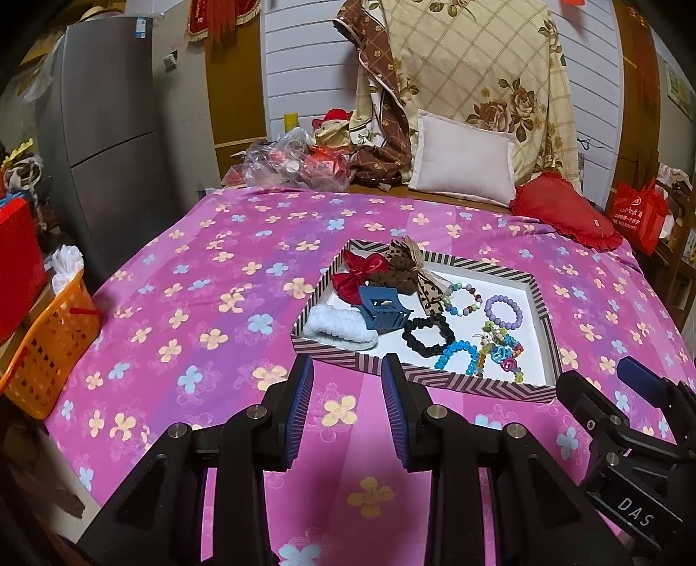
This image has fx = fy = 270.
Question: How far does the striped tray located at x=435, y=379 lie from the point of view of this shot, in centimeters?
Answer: 26.3 centimetres, roughly.

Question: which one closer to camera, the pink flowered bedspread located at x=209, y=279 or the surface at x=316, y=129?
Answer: The pink flowered bedspread located at x=209, y=279 is closer to the camera.

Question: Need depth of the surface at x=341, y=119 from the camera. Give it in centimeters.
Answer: It's 93.8 centimetres away.

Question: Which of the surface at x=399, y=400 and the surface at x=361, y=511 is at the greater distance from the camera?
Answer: The surface at x=361, y=511.

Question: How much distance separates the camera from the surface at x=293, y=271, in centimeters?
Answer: The surface at x=293, y=271 sits about 45.3 centimetres away.

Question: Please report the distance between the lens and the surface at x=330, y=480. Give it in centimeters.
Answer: 20.3 centimetres or so.

